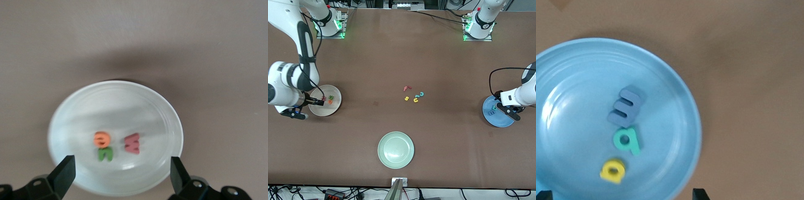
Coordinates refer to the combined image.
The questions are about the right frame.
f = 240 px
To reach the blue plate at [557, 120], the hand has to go left.
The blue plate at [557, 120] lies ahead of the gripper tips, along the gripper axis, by 0.08 m.
